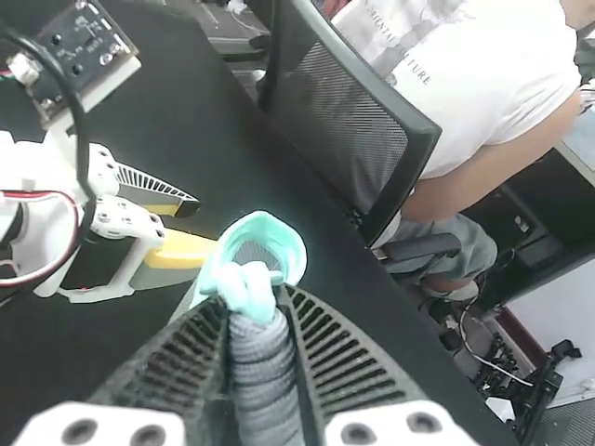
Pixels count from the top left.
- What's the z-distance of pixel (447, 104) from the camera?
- 23.0 inches
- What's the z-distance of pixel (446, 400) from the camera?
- 18.4 inches
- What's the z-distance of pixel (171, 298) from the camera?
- 15.5 inches
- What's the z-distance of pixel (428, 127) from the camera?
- 19.5 inches
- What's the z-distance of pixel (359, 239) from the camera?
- 21.4 inches
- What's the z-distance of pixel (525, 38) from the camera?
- 22.1 inches
